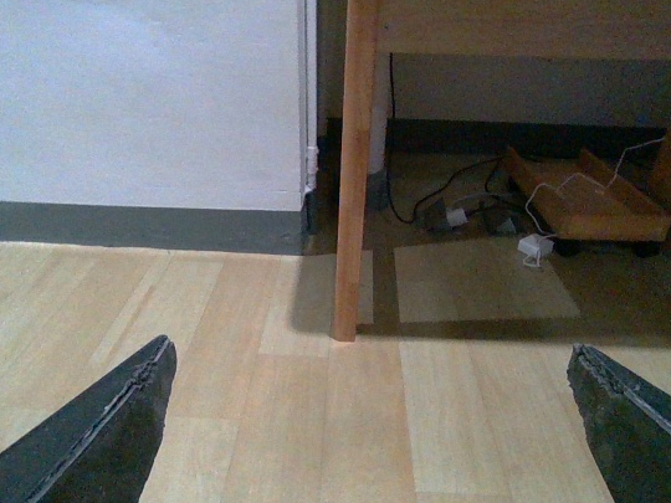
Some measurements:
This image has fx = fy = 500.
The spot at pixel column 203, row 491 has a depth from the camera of 24.6 inches.
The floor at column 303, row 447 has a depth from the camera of 27.0 inches.
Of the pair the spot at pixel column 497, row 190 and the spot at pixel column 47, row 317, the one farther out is the spot at pixel column 497, row 190.
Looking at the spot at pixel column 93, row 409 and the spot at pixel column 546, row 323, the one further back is the spot at pixel column 546, row 323.
